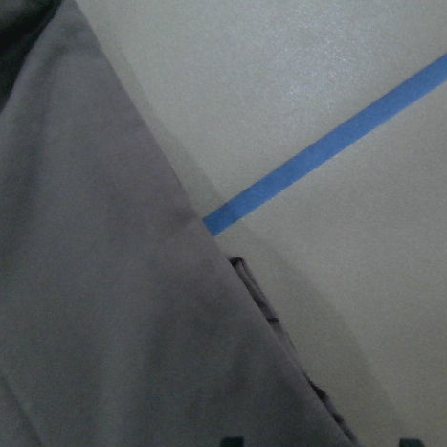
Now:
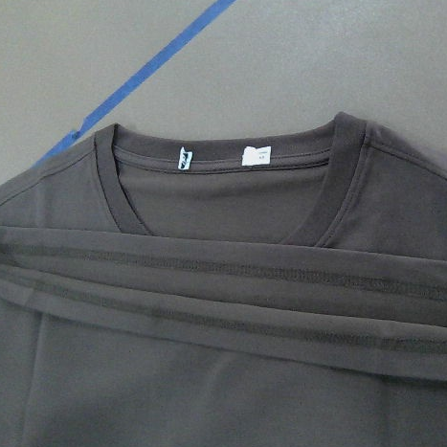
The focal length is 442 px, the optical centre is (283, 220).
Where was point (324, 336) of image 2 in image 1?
out of view
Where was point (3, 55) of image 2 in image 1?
out of view
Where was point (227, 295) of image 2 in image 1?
out of view
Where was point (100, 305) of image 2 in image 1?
out of view
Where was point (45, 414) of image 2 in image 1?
out of view
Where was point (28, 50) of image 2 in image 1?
out of view
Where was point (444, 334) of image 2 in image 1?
out of view
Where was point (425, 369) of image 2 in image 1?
out of view
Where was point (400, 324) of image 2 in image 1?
out of view
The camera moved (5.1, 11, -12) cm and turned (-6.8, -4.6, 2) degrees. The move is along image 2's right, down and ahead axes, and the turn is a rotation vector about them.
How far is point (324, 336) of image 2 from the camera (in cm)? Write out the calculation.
Same point in image 1: out of view, so can't triangulate
Depth: about 25.3 cm
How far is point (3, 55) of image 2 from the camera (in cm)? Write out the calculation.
Same point in image 1: out of view, so can't triangulate
Depth: about 37.5 cm
